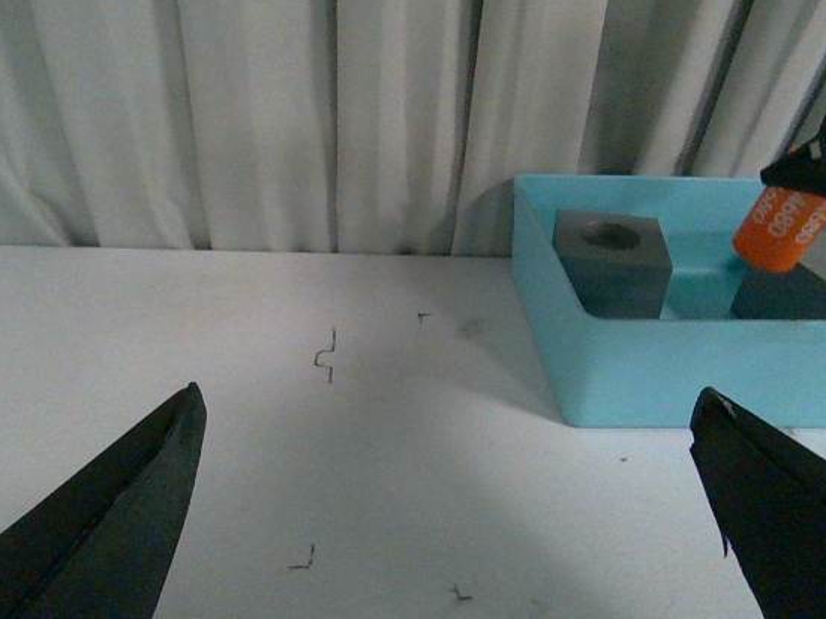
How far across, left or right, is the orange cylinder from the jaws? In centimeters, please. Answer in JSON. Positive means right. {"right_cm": 23.8}
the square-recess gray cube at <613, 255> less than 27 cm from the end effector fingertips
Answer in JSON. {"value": false}
